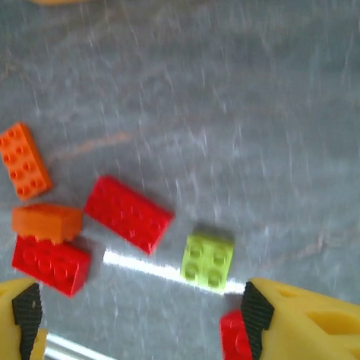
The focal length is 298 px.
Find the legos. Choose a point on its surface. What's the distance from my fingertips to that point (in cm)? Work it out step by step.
Where the fingertips would meet: at (141, 291), depth ≈ 9.3 cm
Legos: at (127, 214), depth ≈ 21.9 cm
Ahead = object depth − fingertip depth = 21.9 − 9.3 = 12.6 cm
Right of the fingertips ≈ -0.9 cm
Down from the fingertips ≈ -1.0 cm
Distance = √(ahead² + right² + down²) = √(12.6² + (-0.9)² + (-1.0)²) = 12.7 cm
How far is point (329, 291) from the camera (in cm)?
19.4
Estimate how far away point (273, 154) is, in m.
0.199
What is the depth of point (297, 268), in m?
0.199
